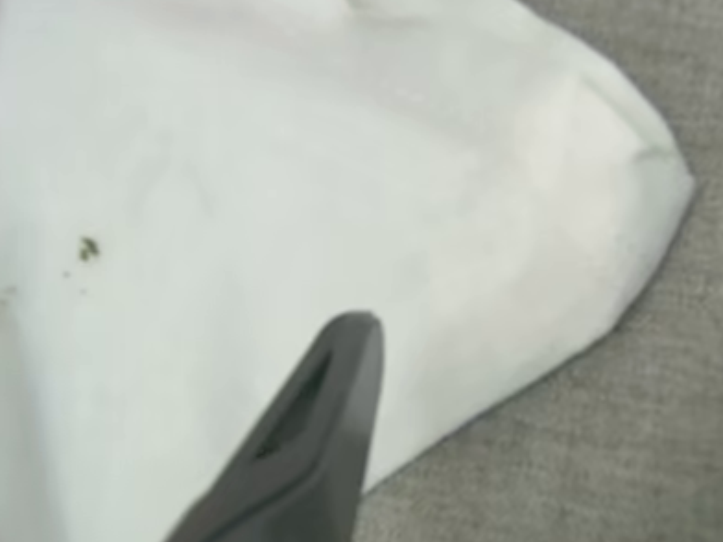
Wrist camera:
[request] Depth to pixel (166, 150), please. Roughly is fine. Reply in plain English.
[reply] The depth of pixel (166, 150) is 15 centimetres.
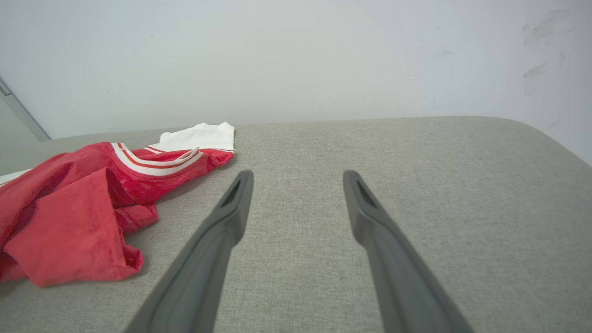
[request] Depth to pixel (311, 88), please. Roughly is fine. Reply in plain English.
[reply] The depth of pixel (311, 88) is 54 centimetres.
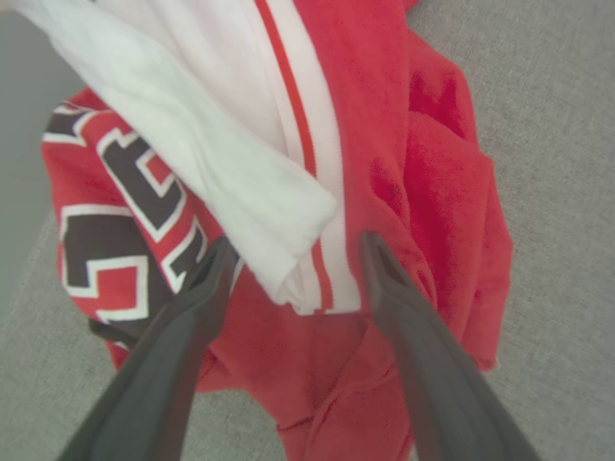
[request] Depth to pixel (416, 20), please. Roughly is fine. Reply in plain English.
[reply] The depth of pixel (416, 20) is 17 centimetres.
